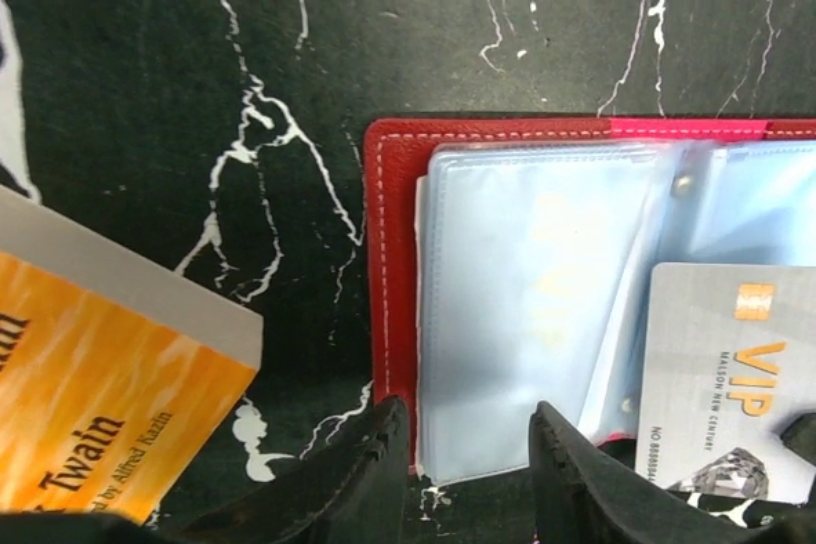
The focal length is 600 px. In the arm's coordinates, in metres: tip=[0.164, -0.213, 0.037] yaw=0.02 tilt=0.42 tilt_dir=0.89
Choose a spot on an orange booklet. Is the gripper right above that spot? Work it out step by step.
Orange booklet: at (82, 358)
Going straight down, the gripper lands at: (455, 385)
Gap right in the picture ~ -0.078 m
Gap up in the picture ~ 0.029 m
Picture right, in the arm's axes = (cos(yaw), sin(yaw)) = (cos(0.02), sin(0.02)) = (1.000, 0.020)
Picture up, in the arm's axes = (-sin(yaw), cos(yaw)) = (-0.020, 1.000)
Move = gap right * picture right + gap up * picture up = -0.078 * (1.000, 0.020) + 0.029 * (-0.020, 1.000) = (-0.079, 0.027) m
Target = tip + move = (0.164, -0.213) + (-0.079, 0.027) = (0.085, -0.186) m
Length of the move = sqrt((-0.079)**2 + 0.027**2) = 0.083 m
Lined up (within 0.02 m)? 0.083 >= 0.02, so no
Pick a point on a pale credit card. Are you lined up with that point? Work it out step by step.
Pale credit card: at (755, 325)
Going straight down, the gripper lands at: (455, 385)
Gap right in the picture ~ 0.078 m
Gap up in the picture ~ 0.013 m
Picture right, in the arm's axes = (cos(yaw), sin(yaw)) = (cos(0.02), sin(0.02)) = (1.000, 0.020)
Picture up, in the arm's axes = (-sin(yaw), cos(yaw)) = (-0.020, 1.000)
Move = gap right * picture right + gap up * picture up = 0.078 * (1.000, 0.020) + 0.013 * (-0.020, 1.000) = (0.078, 0.015) m
Target = tip + move = (0.164, -0.213) + (0.078, 0.015) = (0.242, -0.198) m
Length of the move = sqrt(0.078**2 + 0.015**2) = 0.079 m
Lined up (within 0.02 m)? 0.079 >= 0.02, so no
